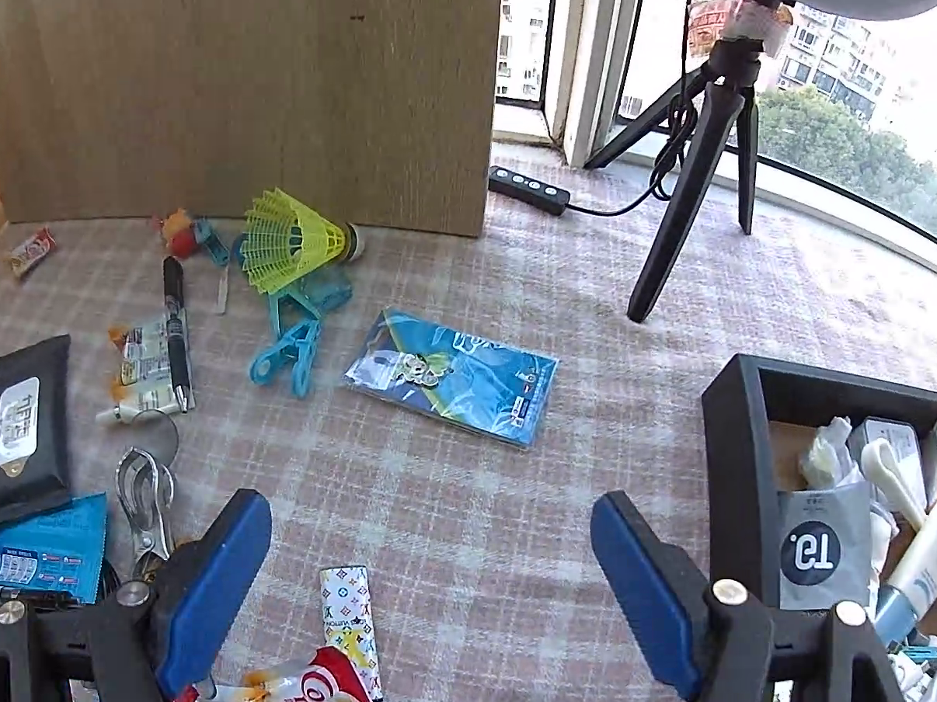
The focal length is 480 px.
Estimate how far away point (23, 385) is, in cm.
23.5
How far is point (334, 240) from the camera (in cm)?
28.8
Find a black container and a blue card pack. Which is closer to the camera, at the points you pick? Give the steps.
Black container: pixel (740, 439), depth ≈ 18.9 cm
Blue card pack: pixel (450, 376), depth ≈ 24.8 cm
Comparison: 18.9 < 24.8
Closer: black container
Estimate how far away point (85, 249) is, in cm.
32.9
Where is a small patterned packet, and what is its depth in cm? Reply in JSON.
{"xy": [350, 617], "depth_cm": 18.7}
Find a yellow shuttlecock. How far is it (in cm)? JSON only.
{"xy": [287, 238], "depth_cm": 28.4}
